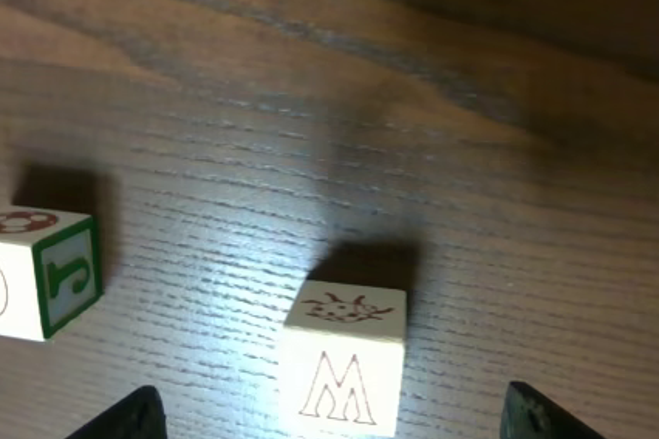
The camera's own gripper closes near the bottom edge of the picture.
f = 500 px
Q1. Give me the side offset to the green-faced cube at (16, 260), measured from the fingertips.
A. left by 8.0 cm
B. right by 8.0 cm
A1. A

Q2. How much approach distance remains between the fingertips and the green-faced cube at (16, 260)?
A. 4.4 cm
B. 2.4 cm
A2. A

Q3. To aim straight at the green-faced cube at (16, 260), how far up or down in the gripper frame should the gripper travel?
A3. Up by 1.3 cm

